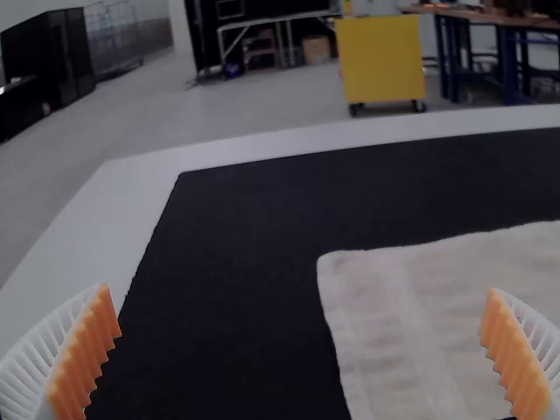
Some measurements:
From the camera's point of view, is point (38, 227) or the towel seen at (421, 324) farther away? Tell me briefly. Point (38, 227).
what's the real distance the towel seen at (421, 324) to point (38, 227)
Tell me briefly. My estimate is 3.188 m.
Depth of point (379, 265) from the viewer? Tell me briefly. 0.516 m.
Compare the depth of point (504, 171) and point (255, 239); which is closer to the camera? Tell me briefly. Point (255, 239), it seems.
